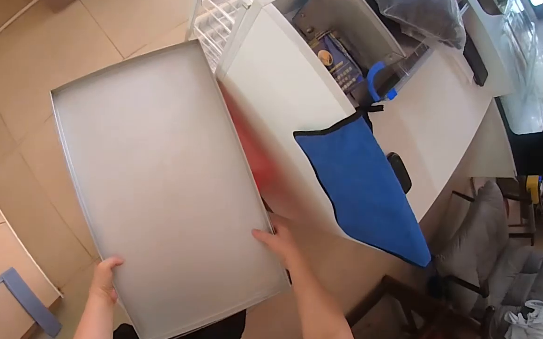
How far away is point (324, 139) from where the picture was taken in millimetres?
410

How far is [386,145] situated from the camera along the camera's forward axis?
45.3 cm

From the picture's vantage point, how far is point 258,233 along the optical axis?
610 mm

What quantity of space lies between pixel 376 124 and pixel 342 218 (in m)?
0.190

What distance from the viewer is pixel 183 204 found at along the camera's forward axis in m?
0.564

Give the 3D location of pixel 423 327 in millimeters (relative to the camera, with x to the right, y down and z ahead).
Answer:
(731, 680, 1025)

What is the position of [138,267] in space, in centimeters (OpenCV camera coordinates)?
(-26.3, 20.1, 51.1)

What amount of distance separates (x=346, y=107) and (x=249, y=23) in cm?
17.2

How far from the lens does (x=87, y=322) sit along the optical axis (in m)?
0.362

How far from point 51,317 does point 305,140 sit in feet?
3.480

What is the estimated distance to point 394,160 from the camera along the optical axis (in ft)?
1.481

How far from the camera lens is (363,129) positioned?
34.6 centimetres

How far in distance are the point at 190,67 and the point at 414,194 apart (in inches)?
20.43

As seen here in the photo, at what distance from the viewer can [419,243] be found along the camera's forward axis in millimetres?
381

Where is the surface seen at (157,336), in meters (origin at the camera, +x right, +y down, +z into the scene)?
(-0.229, 0.358, 0.501)

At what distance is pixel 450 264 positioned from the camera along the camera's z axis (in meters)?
1.076
